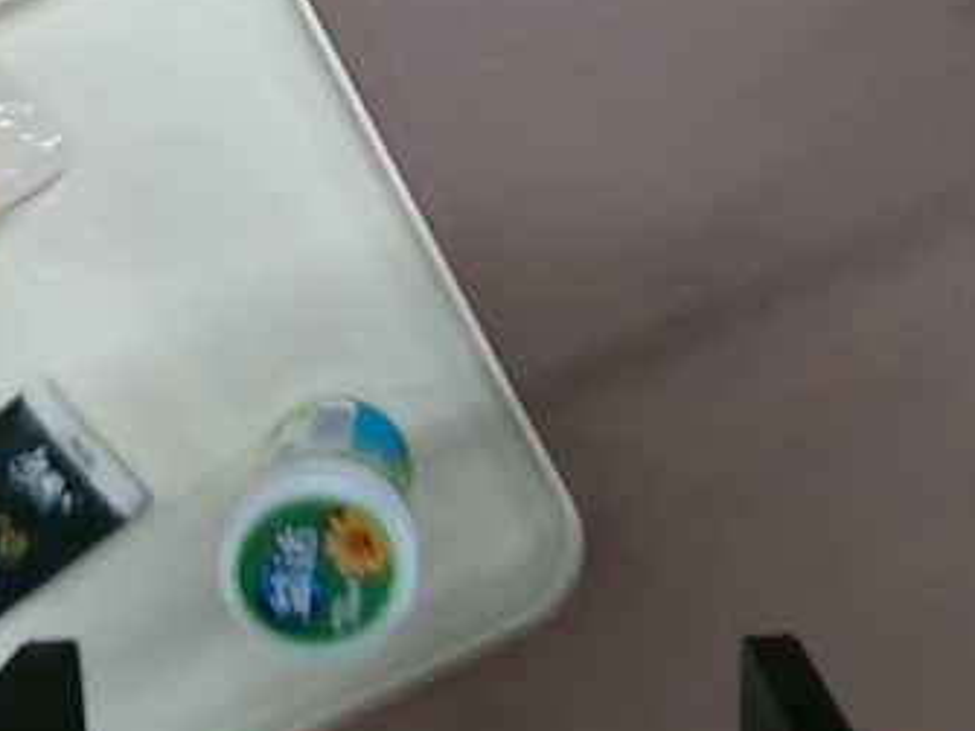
the tray at x=225, y=263 forward distance from tips along the approach axis: 22.4 cm.
the tray at x=225, y=263 above/below tool axis (wrist cam): 2.5 cm up.
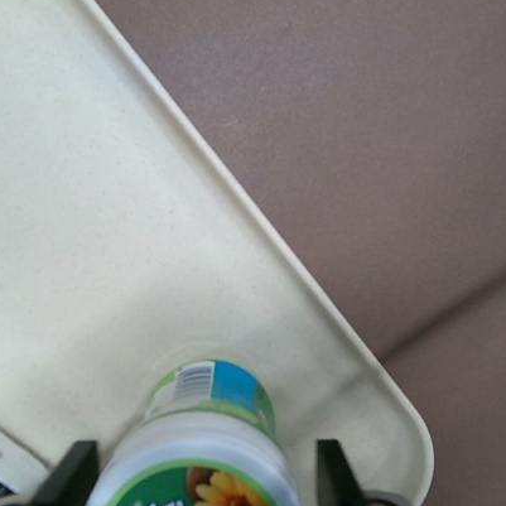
the tray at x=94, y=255 forward distance from tips along the approach axis: 4.2 cm.
the tray above/below tool axis (wrist cam): 6.1 cm up.
